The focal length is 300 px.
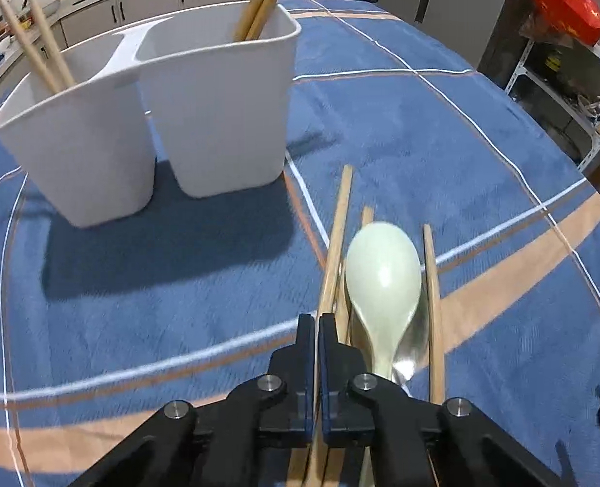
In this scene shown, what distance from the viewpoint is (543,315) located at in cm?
13.7

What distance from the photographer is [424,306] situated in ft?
0.458

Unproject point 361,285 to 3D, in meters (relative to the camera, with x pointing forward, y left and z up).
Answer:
(0.129, -0.027, -0.018)

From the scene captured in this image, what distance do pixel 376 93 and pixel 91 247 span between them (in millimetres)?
254

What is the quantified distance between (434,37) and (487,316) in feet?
5.388

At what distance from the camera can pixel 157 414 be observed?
0.063 meters

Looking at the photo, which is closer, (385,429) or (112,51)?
(385,429)

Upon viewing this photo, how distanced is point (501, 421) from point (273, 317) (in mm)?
131

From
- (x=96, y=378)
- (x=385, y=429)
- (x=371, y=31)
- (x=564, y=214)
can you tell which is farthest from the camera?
(x=371, y=31)

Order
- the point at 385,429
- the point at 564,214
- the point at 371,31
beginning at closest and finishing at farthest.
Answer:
the point at 385,429
the point at 564,214
the point at 371,31

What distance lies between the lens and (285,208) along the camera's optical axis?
16.7cm

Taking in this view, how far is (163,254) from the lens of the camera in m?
0.149

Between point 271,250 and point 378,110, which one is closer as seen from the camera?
point 271,250

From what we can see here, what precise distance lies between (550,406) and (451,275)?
4.18 inches

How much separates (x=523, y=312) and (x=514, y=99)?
5.510ft

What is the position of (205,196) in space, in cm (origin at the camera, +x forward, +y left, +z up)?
(16.7, 5.5, 2.7)

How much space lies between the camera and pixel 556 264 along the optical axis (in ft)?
0.512

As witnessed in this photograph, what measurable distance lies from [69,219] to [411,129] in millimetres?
251

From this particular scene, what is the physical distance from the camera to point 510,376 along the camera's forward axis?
0.391 feet

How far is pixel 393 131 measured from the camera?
0.211m

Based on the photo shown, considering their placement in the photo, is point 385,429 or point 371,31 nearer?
point 385,429

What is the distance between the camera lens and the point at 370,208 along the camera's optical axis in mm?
171

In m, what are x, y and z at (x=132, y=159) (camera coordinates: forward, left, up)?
(0.132, 0.086, 0.043)
